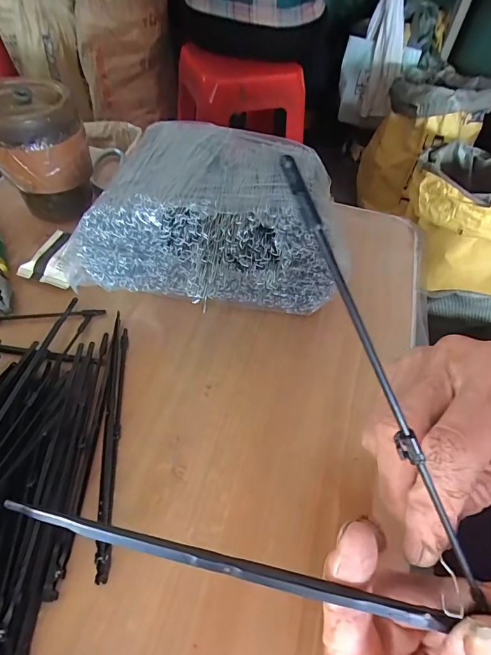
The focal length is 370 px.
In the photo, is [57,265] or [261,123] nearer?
[57,265]

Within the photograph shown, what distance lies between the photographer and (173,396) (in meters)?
0.29

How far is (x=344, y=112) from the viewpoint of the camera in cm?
145.6

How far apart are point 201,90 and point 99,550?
3.710 ft

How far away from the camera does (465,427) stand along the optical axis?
0.451ft

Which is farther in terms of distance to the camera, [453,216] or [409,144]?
[409,144]

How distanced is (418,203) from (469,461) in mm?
913

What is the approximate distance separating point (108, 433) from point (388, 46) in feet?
6.29

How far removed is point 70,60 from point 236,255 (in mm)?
1425

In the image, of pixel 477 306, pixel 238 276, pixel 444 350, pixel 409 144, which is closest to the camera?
pixel 444 350

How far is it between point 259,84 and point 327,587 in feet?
3.83

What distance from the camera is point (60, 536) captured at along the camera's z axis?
22.0 centimetres

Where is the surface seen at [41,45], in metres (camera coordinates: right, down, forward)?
(-0.658, -0.911, 1.209)

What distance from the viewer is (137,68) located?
3.977 ft

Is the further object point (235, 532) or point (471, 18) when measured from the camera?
point (471, 18)

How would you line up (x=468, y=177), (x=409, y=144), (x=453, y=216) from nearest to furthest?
(x=453, y=216), (x=468, y=177), (x=409, y=144)

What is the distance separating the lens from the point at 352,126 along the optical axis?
1542 mm

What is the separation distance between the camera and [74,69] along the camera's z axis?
129.2 cm

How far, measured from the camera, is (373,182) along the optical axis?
1.26 metres

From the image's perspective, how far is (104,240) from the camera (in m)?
0.29

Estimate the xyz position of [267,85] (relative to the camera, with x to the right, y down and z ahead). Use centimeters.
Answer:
(6.2, -67.7, 105.0)

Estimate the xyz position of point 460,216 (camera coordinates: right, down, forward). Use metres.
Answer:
(0.470, -0.243, 0.821)

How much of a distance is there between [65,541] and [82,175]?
0.31 m
